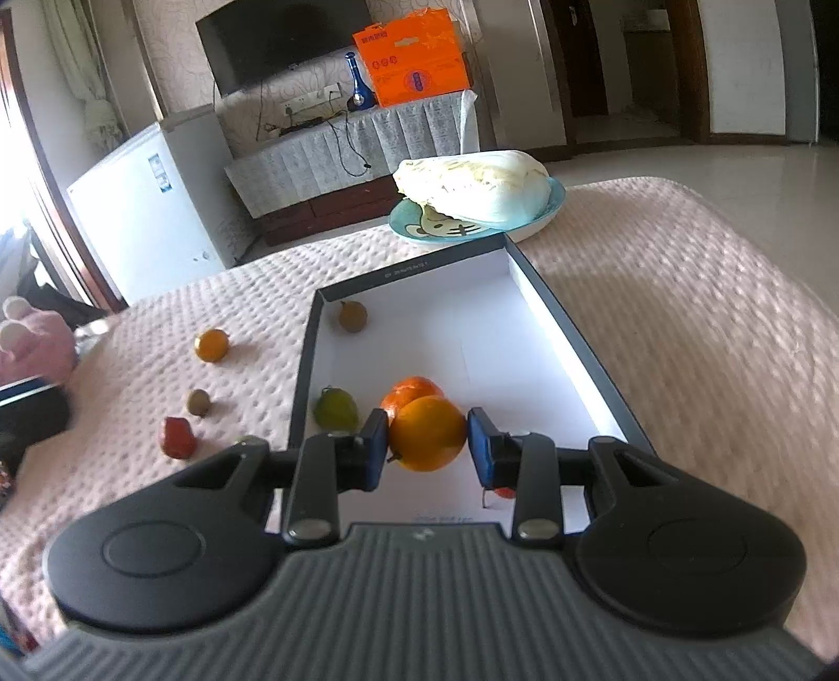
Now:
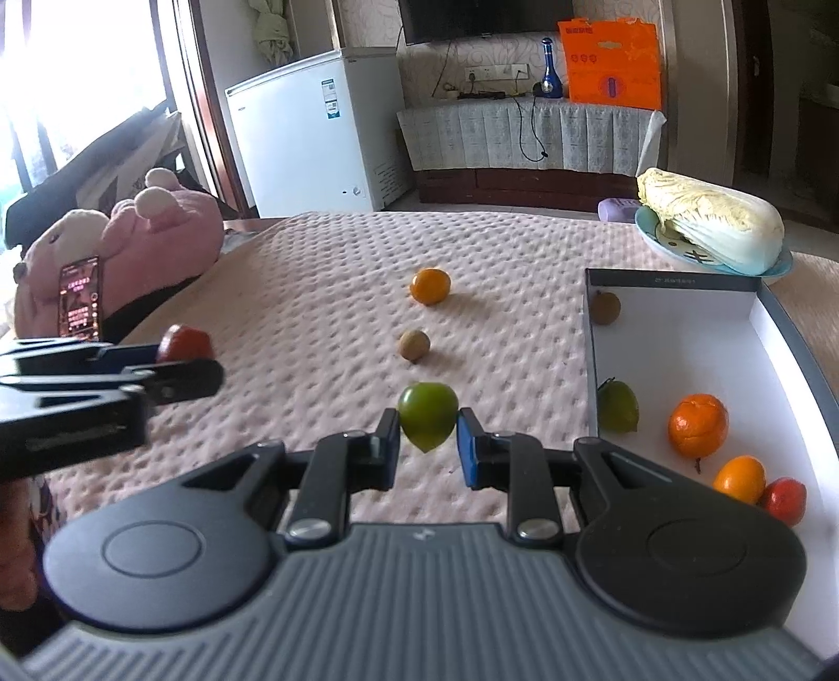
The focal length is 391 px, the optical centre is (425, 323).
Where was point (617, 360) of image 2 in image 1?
[353, 365]
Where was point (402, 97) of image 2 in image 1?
[229, 150]
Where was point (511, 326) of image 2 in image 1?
[273, 360]
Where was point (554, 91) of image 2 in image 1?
[366, 101]
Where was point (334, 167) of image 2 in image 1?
[179, 238]
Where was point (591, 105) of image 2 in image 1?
[401, 105]
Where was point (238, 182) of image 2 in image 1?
[102, 279]
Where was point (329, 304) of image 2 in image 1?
[149, 384]
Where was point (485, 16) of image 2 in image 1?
[289, 48]
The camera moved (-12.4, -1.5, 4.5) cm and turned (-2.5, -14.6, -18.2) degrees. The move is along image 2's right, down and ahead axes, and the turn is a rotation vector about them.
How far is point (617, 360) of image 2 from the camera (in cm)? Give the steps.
Same point in image 1: (353, 365)
Lens distortion: too large to triangulate
Estimated depth ≈ 26.1 cm
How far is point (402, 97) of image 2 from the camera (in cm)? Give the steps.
Same point in image 1: (229, 150)
Lens distortion: too large to triangulate
Estimated depth ≈ 191.7 cm
